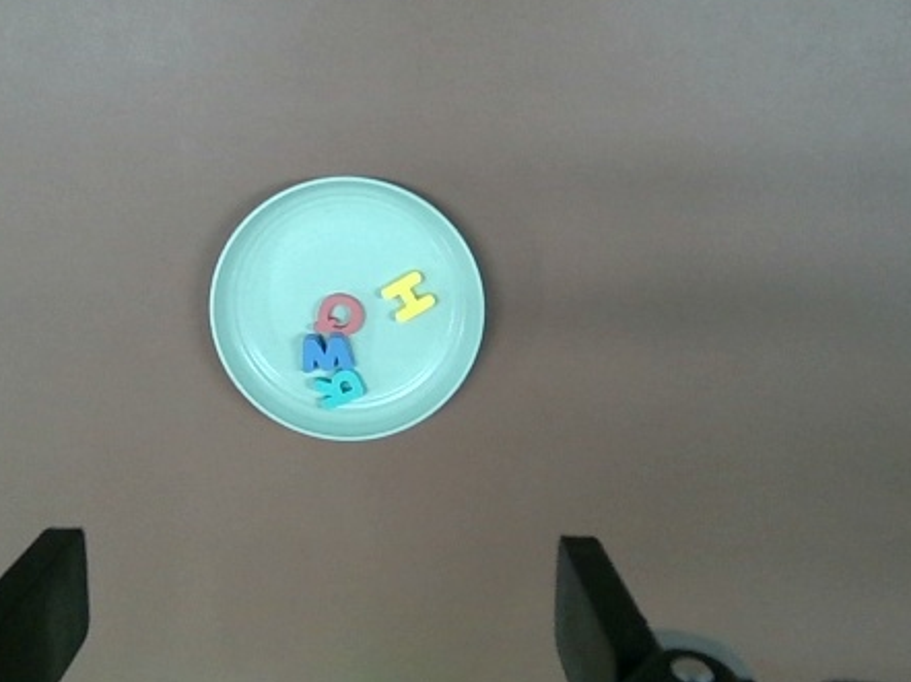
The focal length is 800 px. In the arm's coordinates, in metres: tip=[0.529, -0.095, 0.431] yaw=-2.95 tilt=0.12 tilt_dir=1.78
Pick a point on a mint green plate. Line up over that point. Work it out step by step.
Mint green plate: pixel (328, 235)
Going straight down, the gripper lands at: (357, 238)
Error right in the picture ≈ -0.021 m
Error up in the picture ≈ 0.003 m
Picture right, in the arm's axes = (cos(yaw), sin(yaw)) = (cos(-2.95), sin(-2.95)) = (-0.982, -0.190)
Picture up, in the arm's axes = (-sin(yaw), cos(yaw)) = (0.190, -0.982)
Move = error right · picture right + error up · picture up = -0.021 · (-0.982, -0.190) + 0.003 · (0.190, -0.982) = (0.021, 0.001) m
New position = tip + move = (0.529, -0.095) + (0.021, 0.001) = (0.550, -0.094) m
Distance to move = √(0.021² + 0.001²) = 0.021 m
Lined up before the move (within 0.02 m)? 0.021 ≥ 0.02, so no
